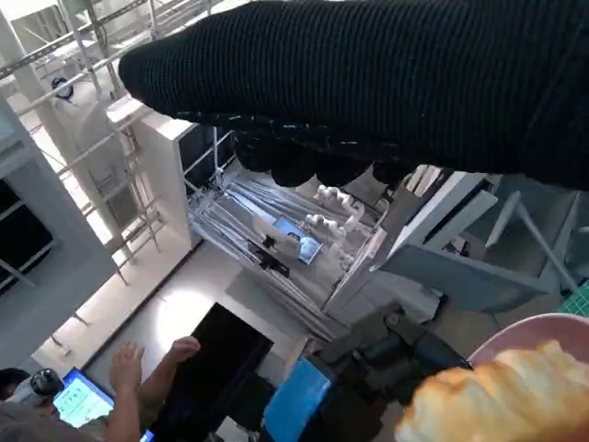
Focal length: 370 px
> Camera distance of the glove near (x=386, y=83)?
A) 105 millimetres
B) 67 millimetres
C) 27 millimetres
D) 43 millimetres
B
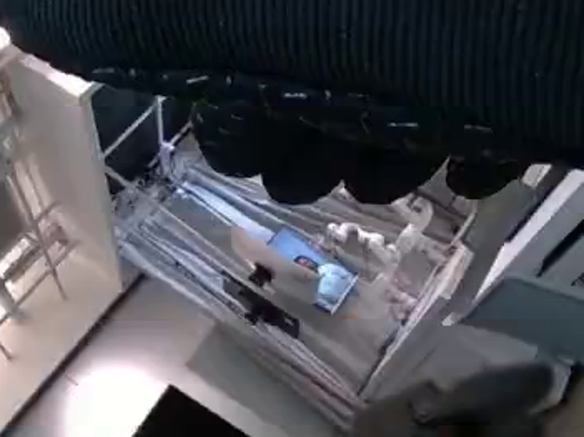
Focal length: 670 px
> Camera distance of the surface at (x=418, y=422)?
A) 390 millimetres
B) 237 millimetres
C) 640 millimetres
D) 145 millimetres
B
